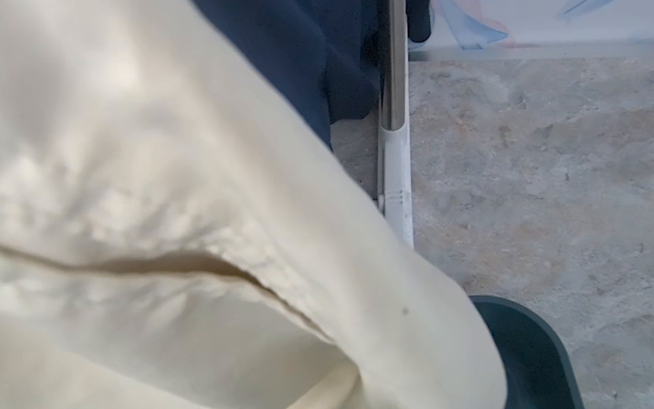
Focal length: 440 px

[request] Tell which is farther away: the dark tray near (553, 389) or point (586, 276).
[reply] point (586, 276)
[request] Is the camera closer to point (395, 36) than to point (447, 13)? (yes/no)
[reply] yes
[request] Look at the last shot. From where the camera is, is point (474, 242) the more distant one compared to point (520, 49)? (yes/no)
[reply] no
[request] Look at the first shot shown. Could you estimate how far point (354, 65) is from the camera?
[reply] around 423 mm
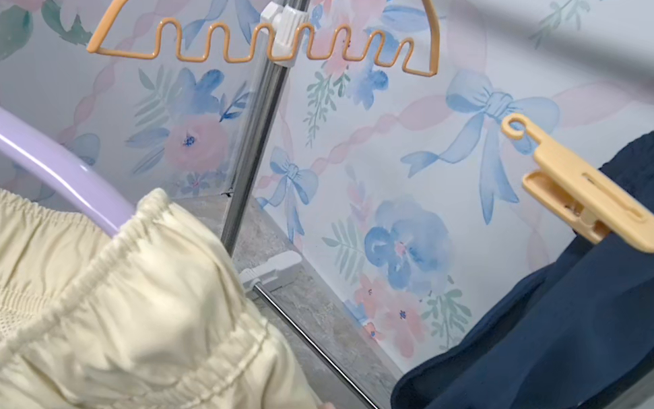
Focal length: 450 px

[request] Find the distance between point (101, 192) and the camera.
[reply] around 102 mm
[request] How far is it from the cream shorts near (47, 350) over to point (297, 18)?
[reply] around 411 mm
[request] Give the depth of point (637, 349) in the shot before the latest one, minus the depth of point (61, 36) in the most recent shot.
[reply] -220 mm
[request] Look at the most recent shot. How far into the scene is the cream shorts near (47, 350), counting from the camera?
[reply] around 101 mm
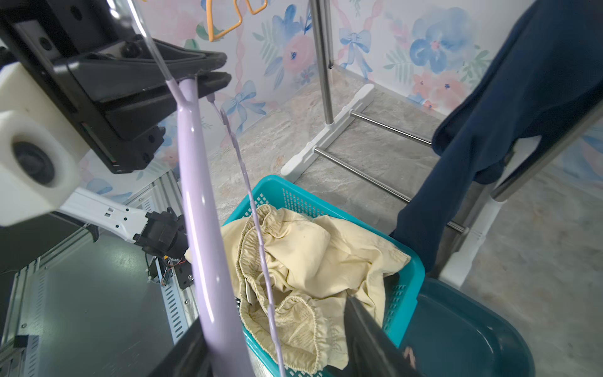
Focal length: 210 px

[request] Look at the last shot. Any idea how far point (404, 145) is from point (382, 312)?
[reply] around 411 mm
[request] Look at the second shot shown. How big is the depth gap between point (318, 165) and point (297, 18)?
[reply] around 405 mm
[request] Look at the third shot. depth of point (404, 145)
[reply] around 564 mm
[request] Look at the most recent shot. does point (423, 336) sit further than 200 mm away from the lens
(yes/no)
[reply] yes
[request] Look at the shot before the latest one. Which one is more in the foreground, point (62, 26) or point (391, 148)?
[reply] point (62, 26)
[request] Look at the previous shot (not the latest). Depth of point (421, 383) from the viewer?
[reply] around 309 mm
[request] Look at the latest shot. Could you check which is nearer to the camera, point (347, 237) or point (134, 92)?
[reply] point (134, 92)
